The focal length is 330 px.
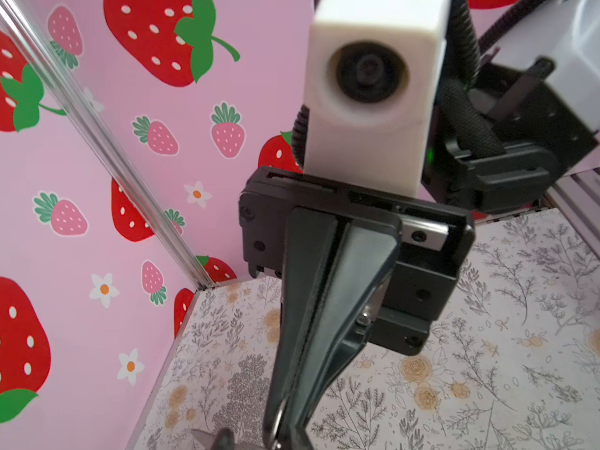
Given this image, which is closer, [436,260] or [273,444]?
[273,444]

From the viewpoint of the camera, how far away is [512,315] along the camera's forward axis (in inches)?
18.16

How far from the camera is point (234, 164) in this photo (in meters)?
0.657

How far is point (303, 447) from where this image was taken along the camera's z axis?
0.079m

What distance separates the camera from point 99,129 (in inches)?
24.83

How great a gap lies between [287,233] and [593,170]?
67.4 cm

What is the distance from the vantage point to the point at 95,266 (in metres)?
0.575

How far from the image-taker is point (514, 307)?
469 mm

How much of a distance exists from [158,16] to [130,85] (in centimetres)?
12.8

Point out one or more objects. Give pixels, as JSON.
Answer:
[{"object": "ring", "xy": [273, 447]}]

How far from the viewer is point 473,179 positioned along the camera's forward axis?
205 mm

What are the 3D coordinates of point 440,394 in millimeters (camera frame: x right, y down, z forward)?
(169, 197, 412)

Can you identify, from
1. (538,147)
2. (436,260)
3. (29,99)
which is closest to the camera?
(436,260)

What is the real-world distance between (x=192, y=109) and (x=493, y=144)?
52.8cm

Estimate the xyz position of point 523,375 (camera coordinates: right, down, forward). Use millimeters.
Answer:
(254, 164, 400)

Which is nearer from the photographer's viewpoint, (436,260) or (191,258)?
(436,260)

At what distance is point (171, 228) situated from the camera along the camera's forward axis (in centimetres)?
75.4

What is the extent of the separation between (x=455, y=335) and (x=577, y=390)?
4.98 inches
